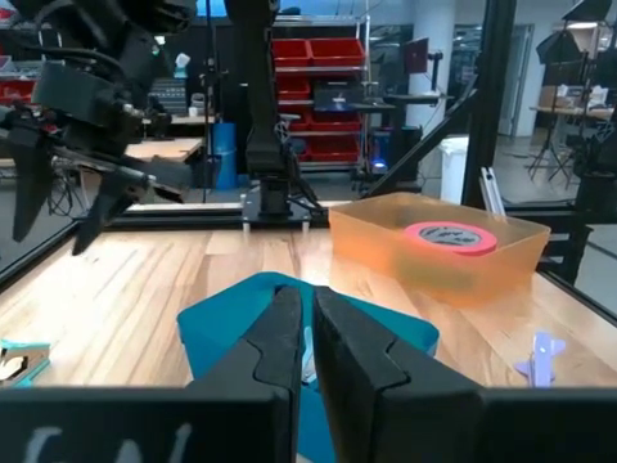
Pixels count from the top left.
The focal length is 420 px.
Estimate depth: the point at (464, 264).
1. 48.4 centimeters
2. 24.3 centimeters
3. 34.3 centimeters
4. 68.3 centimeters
1
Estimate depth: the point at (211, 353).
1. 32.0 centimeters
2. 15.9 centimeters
1
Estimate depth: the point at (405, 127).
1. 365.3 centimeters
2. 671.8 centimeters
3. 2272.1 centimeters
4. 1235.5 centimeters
1
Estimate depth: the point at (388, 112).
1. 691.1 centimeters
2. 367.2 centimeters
2
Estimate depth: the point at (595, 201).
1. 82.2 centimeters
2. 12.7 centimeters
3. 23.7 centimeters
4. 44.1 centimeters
1
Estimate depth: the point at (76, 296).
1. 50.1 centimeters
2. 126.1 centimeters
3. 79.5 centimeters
1
